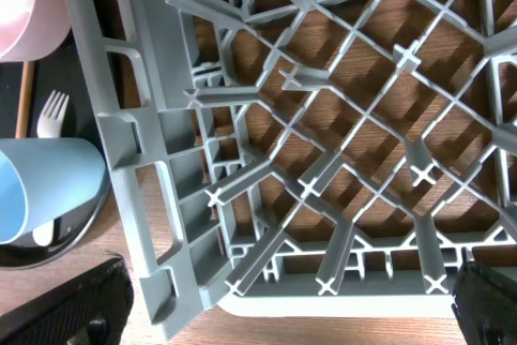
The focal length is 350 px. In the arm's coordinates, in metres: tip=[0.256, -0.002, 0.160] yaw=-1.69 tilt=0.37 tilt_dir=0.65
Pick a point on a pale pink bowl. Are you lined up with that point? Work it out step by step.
Pale pink bowl: pixel (12, 25)
Going straight down, the gripper lands at: (352, 167)
Gap right in the picture ≈ -0.300 m
Gap up in the picture ≈ 0.109 m
Picture right, in the arm's axes = (cos(yaw), sin(yaw)) = (cos(-1.69), sin(-1.69)) = (-0.119, -0.993)
Picture up, in the arm's axes = (-sin(yaw), cos(yaw)) = (0.993, -0.119)
Move = gap right × picture right + gap up × picture up = -0.300 × (-0.119, -0.993) + 0.109 × (0.993, -0.119) = (0.144, 0.285) m
Goal = tip + move = (0.256, -0.002) + (0.144, 0.285) = (0.400, 0.283) m
Distance to move = √(0.144² + 0.285²) = 0.319 m
Lined up (within 0.02 m)? 0.319 ≥ 0.02, so no
